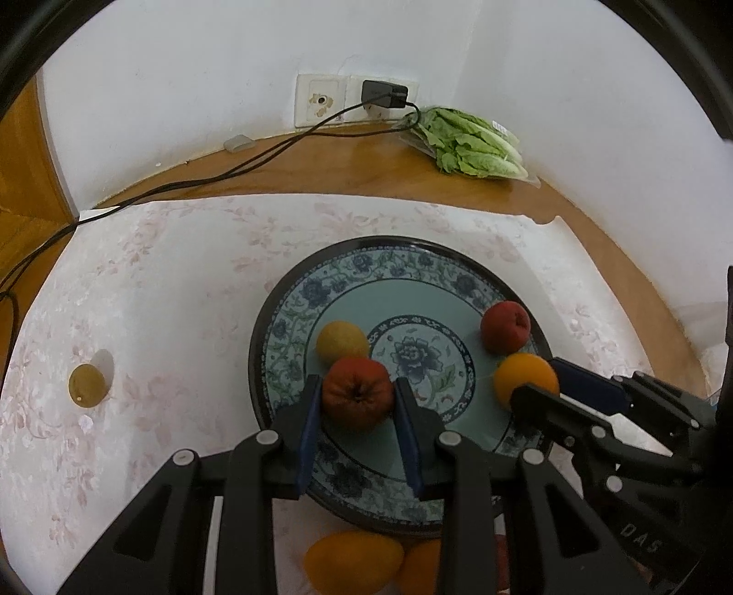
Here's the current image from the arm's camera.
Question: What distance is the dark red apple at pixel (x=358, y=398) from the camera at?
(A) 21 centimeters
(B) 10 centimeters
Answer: B

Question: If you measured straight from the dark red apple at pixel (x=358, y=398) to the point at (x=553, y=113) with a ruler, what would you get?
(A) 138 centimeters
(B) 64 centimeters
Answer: B

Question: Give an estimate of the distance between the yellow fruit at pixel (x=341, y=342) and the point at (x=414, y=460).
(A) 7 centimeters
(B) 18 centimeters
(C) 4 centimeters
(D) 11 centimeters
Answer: A

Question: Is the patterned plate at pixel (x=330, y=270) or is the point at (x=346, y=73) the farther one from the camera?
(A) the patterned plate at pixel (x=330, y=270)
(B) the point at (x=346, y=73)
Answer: B

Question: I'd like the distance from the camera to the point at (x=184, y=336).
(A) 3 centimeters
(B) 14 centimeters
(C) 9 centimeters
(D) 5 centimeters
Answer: B

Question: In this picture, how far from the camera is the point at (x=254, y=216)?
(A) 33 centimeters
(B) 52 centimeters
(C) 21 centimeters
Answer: C

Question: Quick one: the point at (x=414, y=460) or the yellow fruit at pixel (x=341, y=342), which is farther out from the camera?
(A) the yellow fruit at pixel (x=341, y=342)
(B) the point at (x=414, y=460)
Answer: A

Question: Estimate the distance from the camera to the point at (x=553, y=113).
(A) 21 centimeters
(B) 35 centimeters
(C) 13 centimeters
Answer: B

